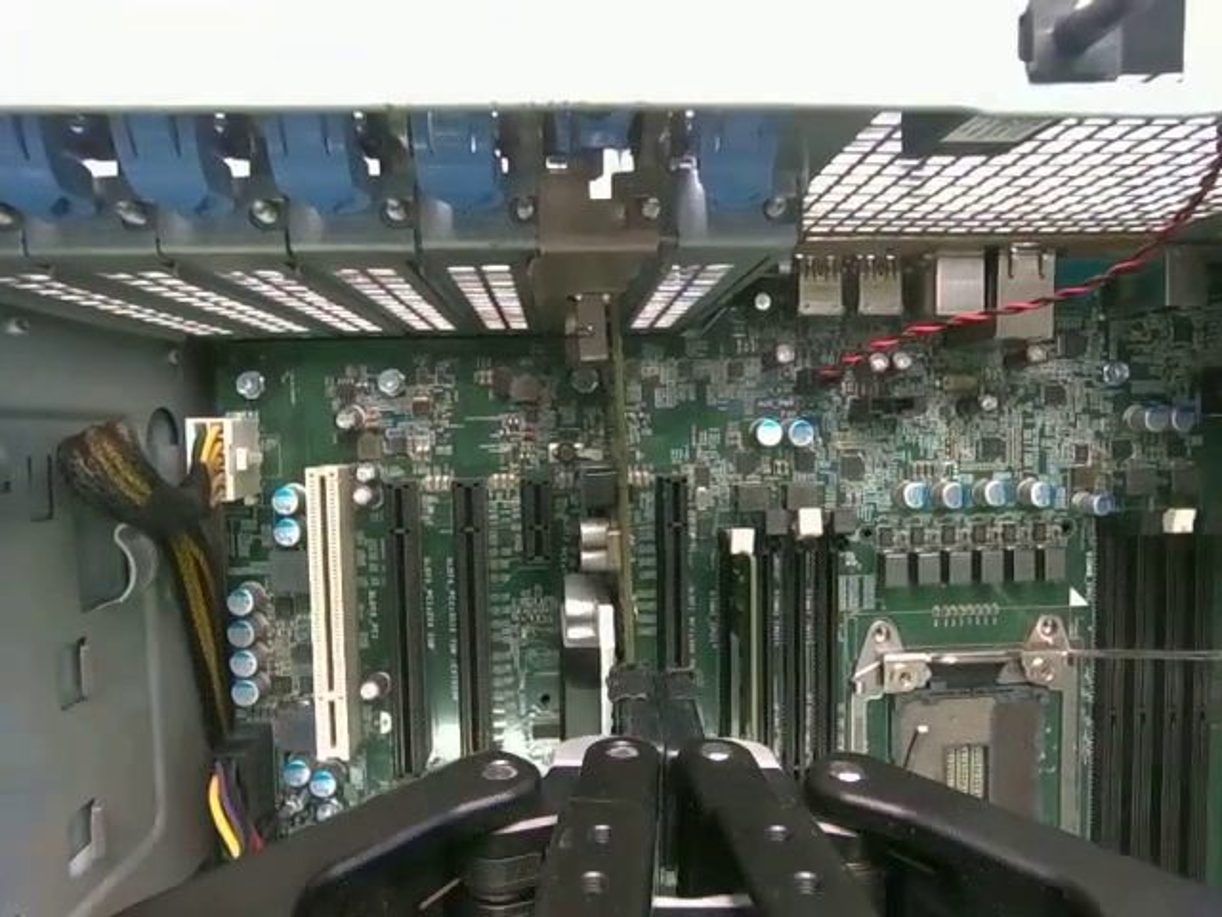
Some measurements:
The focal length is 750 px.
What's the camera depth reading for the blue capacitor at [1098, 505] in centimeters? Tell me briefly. Roughly 23.4 centimetres from the viewpoint.
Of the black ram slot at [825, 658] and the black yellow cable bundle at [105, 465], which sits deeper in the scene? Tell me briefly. The black ram slot sits farther back.
